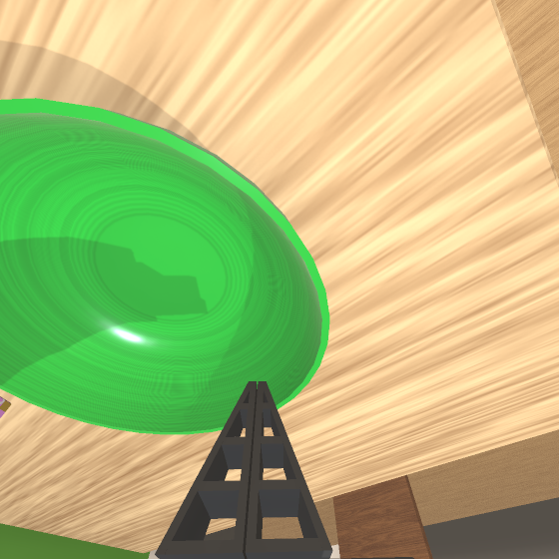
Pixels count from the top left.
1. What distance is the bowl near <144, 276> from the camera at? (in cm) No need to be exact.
15 centimetres
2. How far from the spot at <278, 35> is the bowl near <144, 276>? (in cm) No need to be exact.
12 centimetres
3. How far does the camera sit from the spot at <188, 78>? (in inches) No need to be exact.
4 inches
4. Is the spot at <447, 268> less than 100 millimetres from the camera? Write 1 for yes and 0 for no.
0
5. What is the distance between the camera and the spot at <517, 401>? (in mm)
229 millimetres
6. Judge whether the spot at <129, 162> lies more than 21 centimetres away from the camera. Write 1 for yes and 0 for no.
0
